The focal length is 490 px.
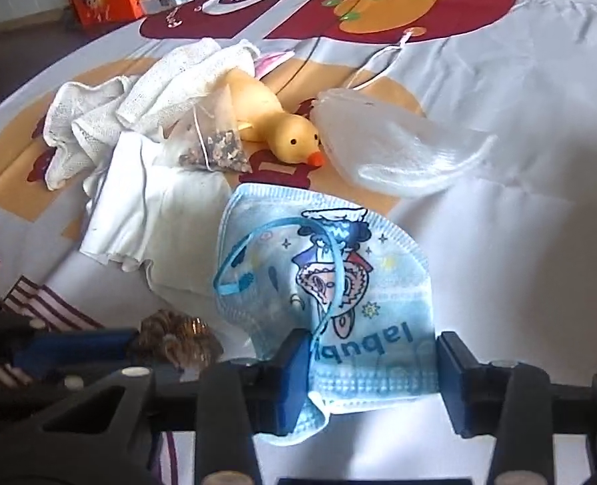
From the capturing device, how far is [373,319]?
0.148 metres

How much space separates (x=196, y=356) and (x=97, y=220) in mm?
133

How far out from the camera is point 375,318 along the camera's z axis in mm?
148

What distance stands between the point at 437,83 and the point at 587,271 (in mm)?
183

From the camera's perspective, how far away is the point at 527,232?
22.0 centimetres

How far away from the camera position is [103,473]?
5.9 centimetres

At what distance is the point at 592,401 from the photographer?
2.96 inches

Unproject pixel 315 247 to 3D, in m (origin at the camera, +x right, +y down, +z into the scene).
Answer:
(0.006, 0.002, 0.162)

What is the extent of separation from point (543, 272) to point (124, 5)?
2.403m

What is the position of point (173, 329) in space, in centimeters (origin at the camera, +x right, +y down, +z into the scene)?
(-5.0, 3.4, 19.0)

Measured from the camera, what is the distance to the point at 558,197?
23.1cm

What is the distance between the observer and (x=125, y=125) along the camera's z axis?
1.083 feet

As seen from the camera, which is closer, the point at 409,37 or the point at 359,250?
the point at 359,250

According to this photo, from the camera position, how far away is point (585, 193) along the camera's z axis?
0.746ft

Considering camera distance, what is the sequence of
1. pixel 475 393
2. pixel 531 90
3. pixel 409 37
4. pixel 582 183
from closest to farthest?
pixel 475 393
pixel 582 183
pixel 531 90
pixel 409 37

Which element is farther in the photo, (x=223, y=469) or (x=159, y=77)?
(x=159, y=77)

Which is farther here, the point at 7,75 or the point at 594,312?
the point at 7,75

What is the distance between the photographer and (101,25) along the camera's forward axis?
7.335 feet

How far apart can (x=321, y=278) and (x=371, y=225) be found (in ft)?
0.088

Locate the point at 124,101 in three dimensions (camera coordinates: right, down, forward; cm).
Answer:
(-12.5, -9.7, 32.7)

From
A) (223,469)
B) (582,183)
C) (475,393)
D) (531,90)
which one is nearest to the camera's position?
(223,469)

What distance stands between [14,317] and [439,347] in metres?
0.156

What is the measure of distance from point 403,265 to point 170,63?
0.823ft
